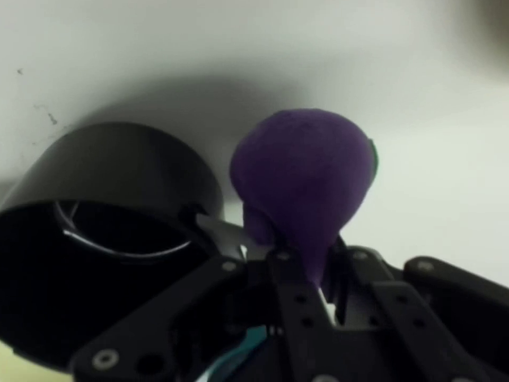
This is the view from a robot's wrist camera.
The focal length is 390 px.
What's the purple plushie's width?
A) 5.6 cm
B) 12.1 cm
A
